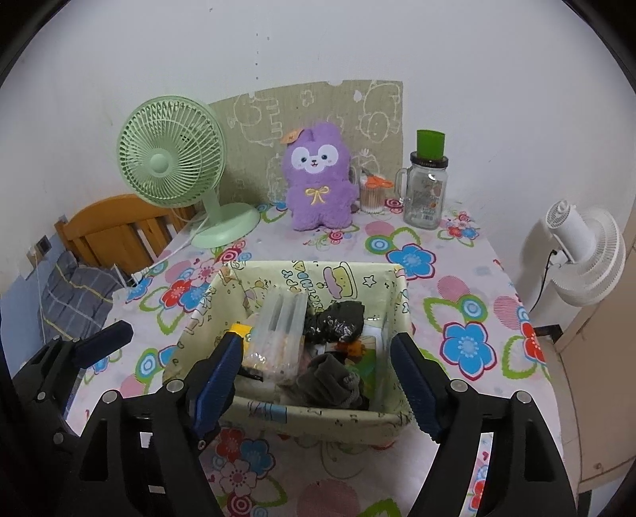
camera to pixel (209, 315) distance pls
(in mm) 228 millimetres
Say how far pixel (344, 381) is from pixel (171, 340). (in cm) 27.4 centimetres
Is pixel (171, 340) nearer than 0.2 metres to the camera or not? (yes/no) No
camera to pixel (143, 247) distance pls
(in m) 0.741 metres
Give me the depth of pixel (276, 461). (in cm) 18.5 centimetres
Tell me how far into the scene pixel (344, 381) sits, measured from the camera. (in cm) 17.2 centimetres
